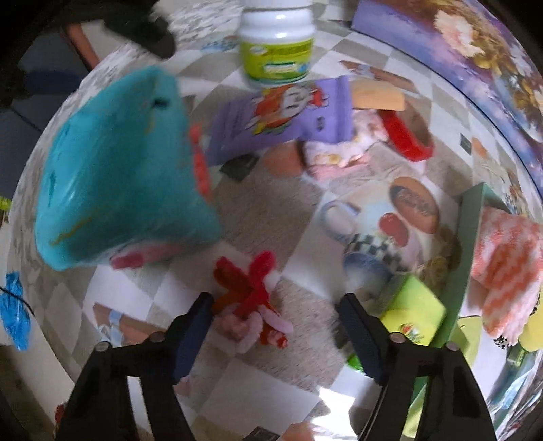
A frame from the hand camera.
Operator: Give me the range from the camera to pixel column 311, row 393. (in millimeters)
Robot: 107 mm.
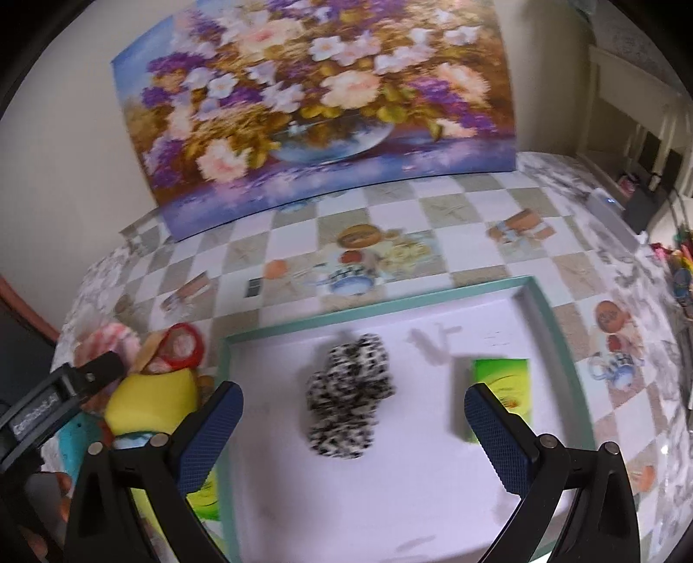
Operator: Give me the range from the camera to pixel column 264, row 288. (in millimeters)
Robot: 293 mm.
